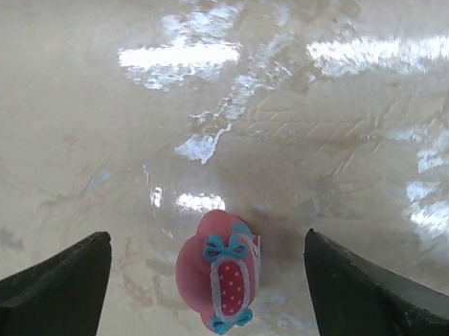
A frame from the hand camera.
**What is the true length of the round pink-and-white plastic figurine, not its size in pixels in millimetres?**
Approximately 56 mm

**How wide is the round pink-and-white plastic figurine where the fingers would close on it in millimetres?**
Approximately 40 mm

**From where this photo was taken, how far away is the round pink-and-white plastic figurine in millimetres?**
Approximately 159 mm

